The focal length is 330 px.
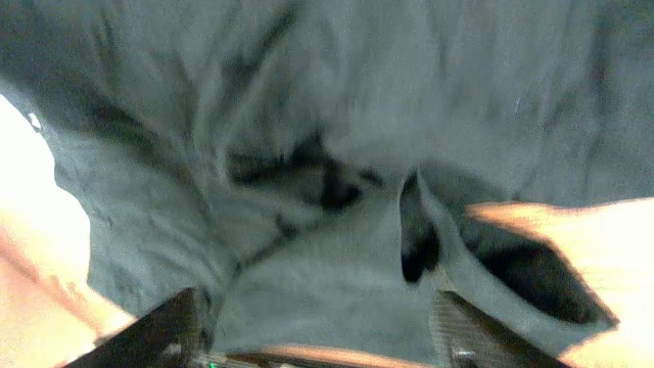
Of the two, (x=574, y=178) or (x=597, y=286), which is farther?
(x=597, y=286)

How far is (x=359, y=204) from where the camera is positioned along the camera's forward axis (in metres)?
0.206

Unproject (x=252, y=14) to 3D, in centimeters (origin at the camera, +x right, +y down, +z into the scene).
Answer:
(-3.6, -8.6, 16.8)

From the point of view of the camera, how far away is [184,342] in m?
0.083

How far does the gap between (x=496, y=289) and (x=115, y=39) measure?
27.7cm

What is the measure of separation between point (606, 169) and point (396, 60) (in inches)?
4.32

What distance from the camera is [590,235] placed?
0.585ft

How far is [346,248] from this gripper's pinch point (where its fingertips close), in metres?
0.120

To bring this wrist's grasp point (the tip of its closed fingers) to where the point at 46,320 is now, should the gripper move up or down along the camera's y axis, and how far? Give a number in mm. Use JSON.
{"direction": "down", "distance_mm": 279}

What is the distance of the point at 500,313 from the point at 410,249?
0.062m

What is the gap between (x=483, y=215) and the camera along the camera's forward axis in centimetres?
19.0

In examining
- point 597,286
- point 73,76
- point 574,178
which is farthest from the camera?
point 73,76

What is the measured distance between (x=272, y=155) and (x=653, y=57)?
182 millimetres

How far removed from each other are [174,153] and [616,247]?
0.289m

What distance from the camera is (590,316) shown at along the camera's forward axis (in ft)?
0.622

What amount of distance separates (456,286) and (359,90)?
131mm

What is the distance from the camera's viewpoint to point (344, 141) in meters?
0.188

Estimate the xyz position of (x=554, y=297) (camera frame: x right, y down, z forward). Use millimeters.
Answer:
(134, 67, 191)

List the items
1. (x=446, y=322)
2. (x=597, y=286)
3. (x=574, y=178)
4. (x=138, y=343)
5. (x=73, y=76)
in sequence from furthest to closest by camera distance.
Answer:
(x=73, y=76)
(x=597, y=286)
(x=574, y=178)
(x=446, y=322)
(x=138, y=343)

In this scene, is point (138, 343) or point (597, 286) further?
point (597, 286)

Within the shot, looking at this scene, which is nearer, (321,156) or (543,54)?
(543,54)

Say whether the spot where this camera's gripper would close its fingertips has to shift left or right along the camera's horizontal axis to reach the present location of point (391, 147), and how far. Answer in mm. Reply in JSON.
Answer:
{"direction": "right", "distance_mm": 38}

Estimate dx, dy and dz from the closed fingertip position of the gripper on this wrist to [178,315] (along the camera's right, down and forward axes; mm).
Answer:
(-35, -3, -16)

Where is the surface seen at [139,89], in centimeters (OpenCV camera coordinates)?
(-12.7, -6.5, 22.7)

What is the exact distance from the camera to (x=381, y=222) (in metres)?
0.199

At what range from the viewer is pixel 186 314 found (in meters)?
0.084

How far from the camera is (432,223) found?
19.8cm
